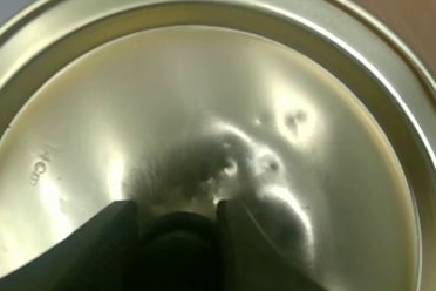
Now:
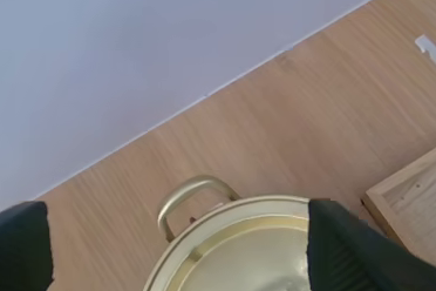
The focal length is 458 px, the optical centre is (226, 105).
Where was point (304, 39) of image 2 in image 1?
out of view
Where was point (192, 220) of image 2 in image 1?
hidden
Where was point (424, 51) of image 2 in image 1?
out of view
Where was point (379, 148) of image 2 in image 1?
[435, 75]
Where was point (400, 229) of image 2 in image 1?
out of view
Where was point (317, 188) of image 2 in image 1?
hidden
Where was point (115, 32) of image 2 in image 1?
out of view
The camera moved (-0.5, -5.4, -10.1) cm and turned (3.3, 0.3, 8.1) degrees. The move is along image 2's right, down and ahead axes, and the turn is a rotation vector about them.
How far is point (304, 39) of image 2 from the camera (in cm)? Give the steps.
Same point in image 1: out of view, so can't triangulate
Estimated depth ≈ 42.7 cm
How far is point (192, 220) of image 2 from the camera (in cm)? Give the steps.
Same point in image 1: hidden, so can't triangulate
Estimated depth ≈ 35.8 cm
